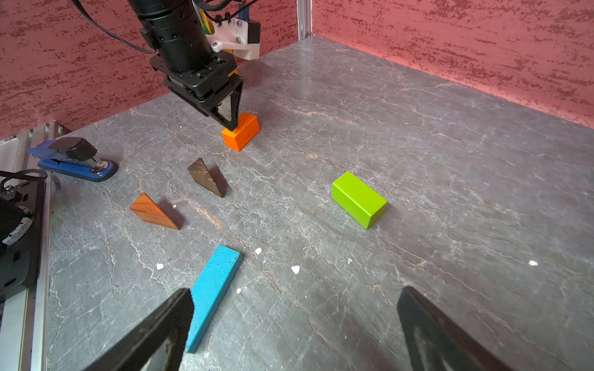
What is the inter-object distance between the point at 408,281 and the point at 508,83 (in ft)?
1.415

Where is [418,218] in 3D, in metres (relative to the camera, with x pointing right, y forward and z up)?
(0.146, 0.263, -0.037)

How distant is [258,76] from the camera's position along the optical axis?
52.8 centimetres

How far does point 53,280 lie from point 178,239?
0.472 ft

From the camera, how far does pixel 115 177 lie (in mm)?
345

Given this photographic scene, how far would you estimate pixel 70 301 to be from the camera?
0.756 feet

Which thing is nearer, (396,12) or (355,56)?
(396,12)

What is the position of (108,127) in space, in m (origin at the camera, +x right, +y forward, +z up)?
(-0.395, 0.436, 0.114)

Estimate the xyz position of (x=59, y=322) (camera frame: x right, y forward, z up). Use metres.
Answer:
(-0.247, 0.219, -0.132)

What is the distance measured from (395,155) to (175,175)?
1.138ft

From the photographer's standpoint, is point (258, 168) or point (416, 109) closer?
point (258, 168)

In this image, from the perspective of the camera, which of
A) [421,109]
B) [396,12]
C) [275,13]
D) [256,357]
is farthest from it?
[275,13]

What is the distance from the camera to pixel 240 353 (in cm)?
19.4

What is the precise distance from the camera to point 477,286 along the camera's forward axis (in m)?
0.215

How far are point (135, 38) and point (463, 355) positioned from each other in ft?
2.282

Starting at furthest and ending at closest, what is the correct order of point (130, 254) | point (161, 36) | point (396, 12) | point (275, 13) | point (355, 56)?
1. point (275, 13)
2. point (355, 56)
3. point (396, 12)
4. point (130, 254)
5. point (161, 36)

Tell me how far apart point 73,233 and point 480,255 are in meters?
0.499

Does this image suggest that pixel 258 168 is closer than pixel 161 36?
No

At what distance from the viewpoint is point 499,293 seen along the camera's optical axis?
21.0 cm

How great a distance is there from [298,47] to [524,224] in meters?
0.616

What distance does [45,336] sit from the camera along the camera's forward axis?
0.212 m

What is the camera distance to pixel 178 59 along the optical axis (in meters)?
0.234

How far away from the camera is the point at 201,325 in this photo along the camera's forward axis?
19.7cm
